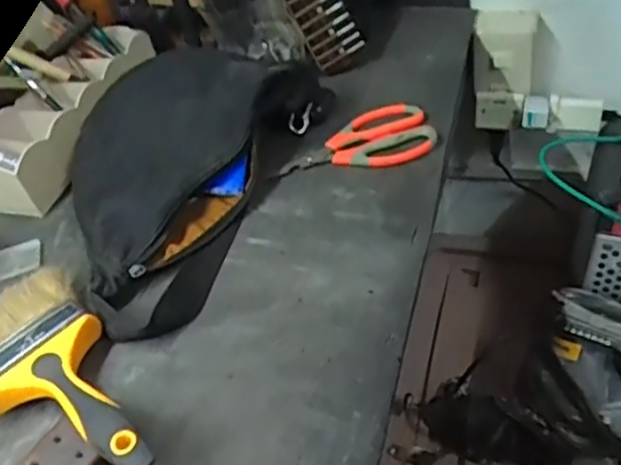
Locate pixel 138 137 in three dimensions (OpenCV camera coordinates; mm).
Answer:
(-160, -88, 608)

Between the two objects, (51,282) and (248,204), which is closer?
(51,282)

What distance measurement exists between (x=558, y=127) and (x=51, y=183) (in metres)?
0.59

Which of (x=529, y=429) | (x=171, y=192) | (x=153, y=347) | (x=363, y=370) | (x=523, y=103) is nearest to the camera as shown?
(x=363, y=370)

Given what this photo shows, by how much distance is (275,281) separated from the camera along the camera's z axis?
536 millimetres

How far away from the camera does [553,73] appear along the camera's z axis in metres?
0.98

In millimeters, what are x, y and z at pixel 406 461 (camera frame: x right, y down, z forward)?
(116, 277, 791)

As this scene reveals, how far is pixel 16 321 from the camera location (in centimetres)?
51.5

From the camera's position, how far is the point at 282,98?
646 mm

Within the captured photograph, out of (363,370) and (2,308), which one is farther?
(2,308)

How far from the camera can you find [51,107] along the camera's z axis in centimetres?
73.6

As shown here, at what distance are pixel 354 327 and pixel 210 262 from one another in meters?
0.14

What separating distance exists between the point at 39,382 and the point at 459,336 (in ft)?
2.39

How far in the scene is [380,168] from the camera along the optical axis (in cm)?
60.2

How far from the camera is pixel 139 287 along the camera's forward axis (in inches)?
21.62

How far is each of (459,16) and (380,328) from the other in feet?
1.47

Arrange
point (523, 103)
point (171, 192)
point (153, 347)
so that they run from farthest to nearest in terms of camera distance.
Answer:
point (523, 103) → point (171, 192) → point (153, 347)

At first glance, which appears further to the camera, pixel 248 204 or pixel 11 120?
pixel 11 120

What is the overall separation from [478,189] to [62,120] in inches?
24.18

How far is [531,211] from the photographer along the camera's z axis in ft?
3.27

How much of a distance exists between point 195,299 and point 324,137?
248 millimetres

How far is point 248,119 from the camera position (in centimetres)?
60.9

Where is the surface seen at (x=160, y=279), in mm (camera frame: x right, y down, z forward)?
(-125, 39, 544)
